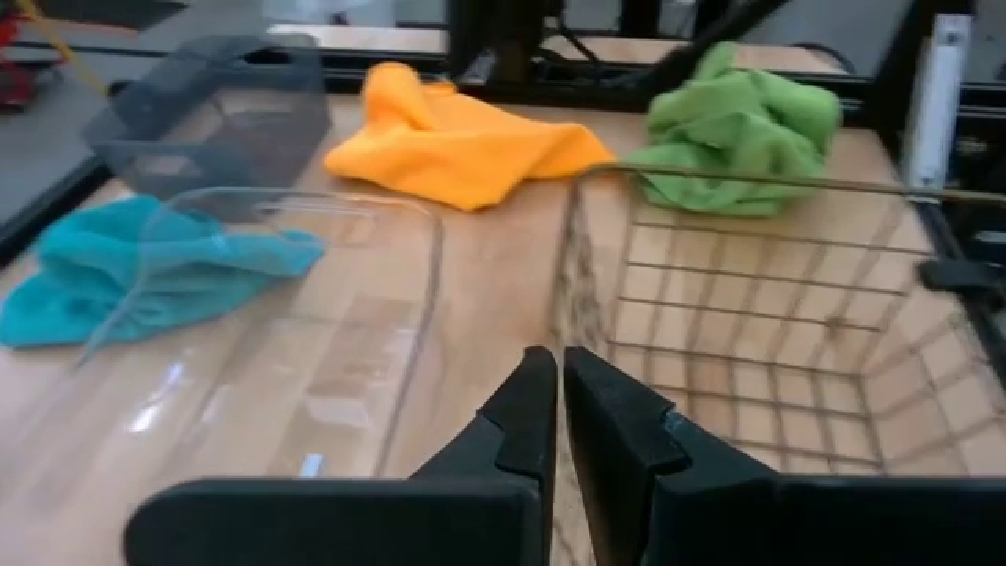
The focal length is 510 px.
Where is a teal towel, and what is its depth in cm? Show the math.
Pixel: (208, 266)
Endpoints: (156, 200), (164, 331)
Size in pixels = √((164 − 156)² + (331 − 200)²) = 131 px
True size ≈ 9.5 cm
Distance = focal length × true size ÷ size in pixels = 510 × 9.5 ÷ 131 = 37.0 cm
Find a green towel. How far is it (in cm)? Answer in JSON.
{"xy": [745, 123], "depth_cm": 36.7}
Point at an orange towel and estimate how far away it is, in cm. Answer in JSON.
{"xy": [442, 148], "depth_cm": 42.2}
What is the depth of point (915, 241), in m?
0.396
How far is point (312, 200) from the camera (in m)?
0.461
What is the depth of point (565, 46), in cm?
61.4
